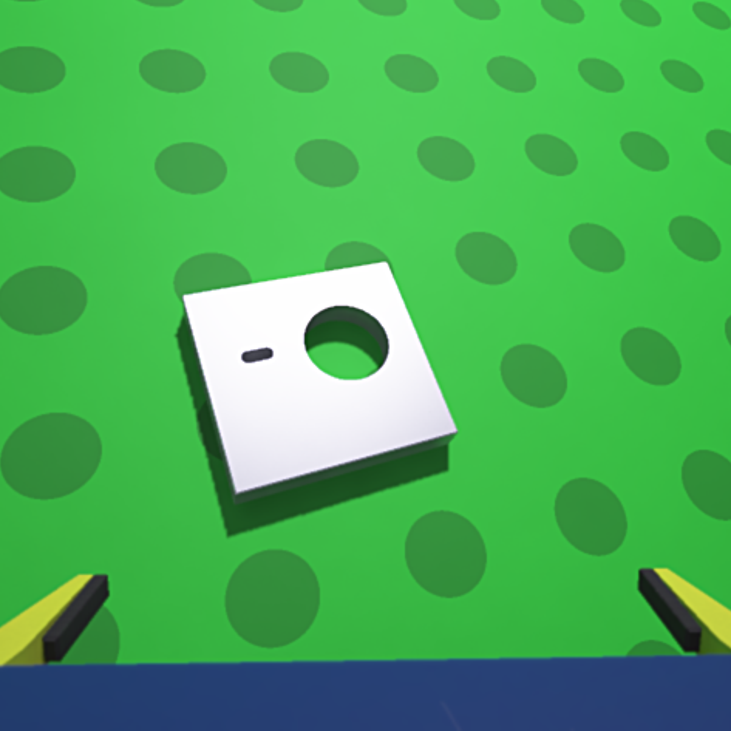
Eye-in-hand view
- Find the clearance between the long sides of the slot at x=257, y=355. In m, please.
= 0.005
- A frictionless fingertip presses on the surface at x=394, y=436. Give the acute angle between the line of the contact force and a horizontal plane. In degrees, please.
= 90
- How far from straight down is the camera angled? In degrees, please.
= 30
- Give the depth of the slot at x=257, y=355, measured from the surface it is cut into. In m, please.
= 0.005
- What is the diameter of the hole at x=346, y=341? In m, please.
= 0.032
